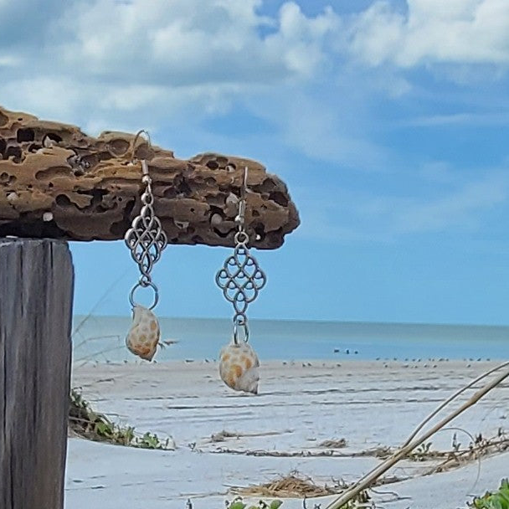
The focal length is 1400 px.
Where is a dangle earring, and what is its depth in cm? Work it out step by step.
Pixel: (145, 258)
Edges: (143, 358), (145, 131)
Span in the image = sqrt((145 - 143)**2 + (358 - 131)**2) = 227 px
Real span ~ 6.9 cm
Distance = focal length * real span / span in the image = 1400 * 6.9 / 227 = 42.6 cm
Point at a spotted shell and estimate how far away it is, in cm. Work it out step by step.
Pixel: (143, 333)
Edges: (141, 305), (145, 359)
Span in the image = sqrt((145 - 141)**2 + (359 - 305)**2) = 54 px
Real span ~ 1.6 cm
Distance = focal length * real span / span in the image = 1400 * 1.6 / 54 = 41.5 cm
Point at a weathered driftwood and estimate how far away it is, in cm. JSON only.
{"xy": [12, 176], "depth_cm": 42.6}
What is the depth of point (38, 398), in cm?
37.9
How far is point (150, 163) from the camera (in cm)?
43.3
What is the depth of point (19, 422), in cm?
37.5
